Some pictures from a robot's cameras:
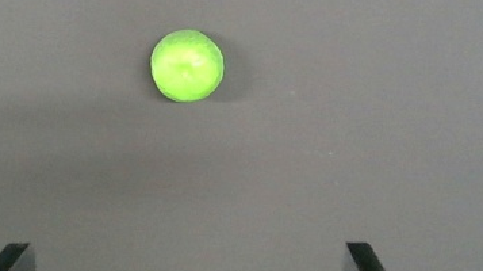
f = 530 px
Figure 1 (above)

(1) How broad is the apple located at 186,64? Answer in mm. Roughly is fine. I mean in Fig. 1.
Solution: 73 millimetres
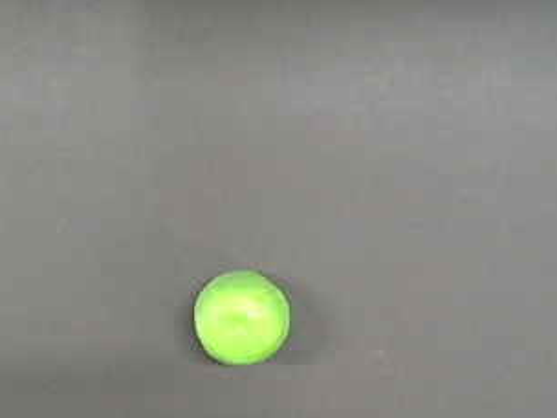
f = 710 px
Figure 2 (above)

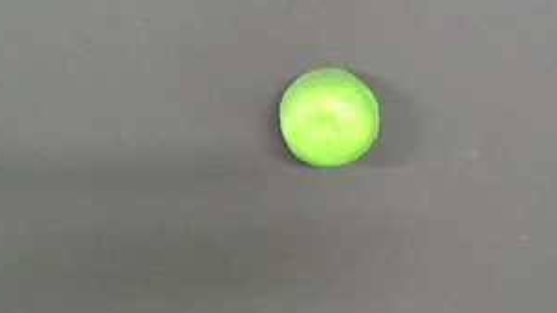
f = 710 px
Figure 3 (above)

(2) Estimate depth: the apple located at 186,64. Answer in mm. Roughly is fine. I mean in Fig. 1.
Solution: 510 millimetres
